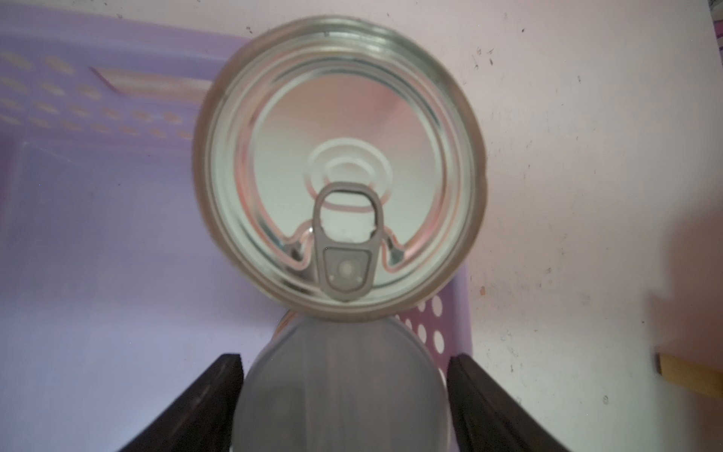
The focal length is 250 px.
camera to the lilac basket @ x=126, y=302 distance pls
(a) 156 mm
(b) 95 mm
(a) 156 mm
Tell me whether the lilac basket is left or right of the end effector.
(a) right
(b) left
(b) left
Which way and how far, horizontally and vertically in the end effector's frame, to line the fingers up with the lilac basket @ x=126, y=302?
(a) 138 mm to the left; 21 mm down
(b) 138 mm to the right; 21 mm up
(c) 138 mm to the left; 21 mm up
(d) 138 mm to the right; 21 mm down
(a) 138 mm to the left; 21 mm down
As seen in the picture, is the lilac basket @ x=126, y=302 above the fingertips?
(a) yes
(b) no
(a) yes
